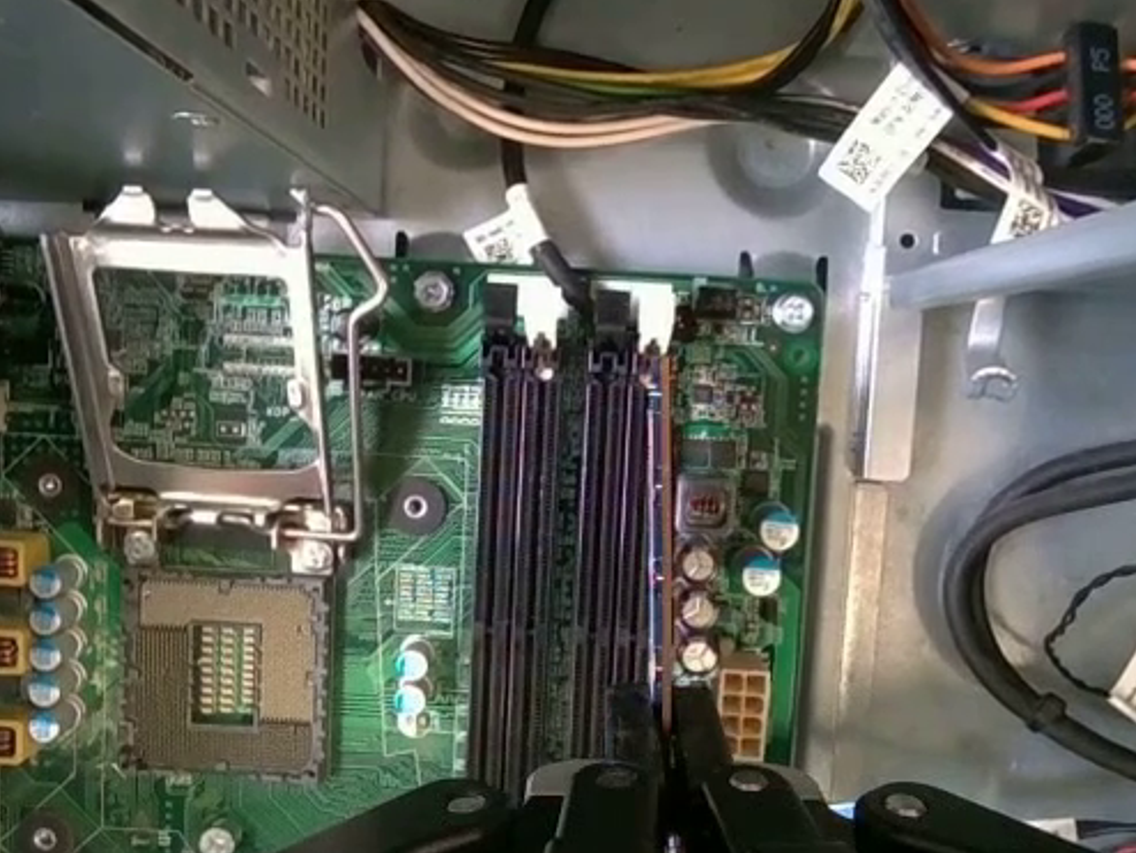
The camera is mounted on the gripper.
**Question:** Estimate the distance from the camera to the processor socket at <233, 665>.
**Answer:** approximately 18.7 centimetres

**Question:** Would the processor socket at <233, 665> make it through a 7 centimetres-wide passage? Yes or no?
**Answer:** yes

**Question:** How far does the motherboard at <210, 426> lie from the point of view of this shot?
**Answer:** approximately 18.4 centimetres

